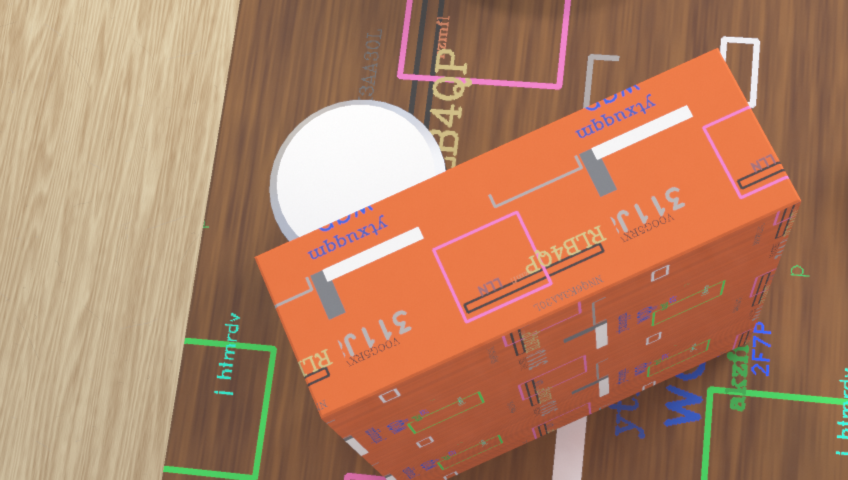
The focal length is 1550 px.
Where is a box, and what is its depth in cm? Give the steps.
Position in the image: (540, 276)
Opposite edges: (308, 387), (784, 172)
Span in the image = √((784 − 308)² + (387 − 172)²) = 522 px
True span ≈ 17.1 cm
Distance = focal length × true span ÷ span in the image = 1550 × 17.1 ÷ 522 = 50.8 cm
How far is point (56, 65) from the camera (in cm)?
149.4
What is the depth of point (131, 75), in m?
1.481
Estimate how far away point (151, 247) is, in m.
1.429
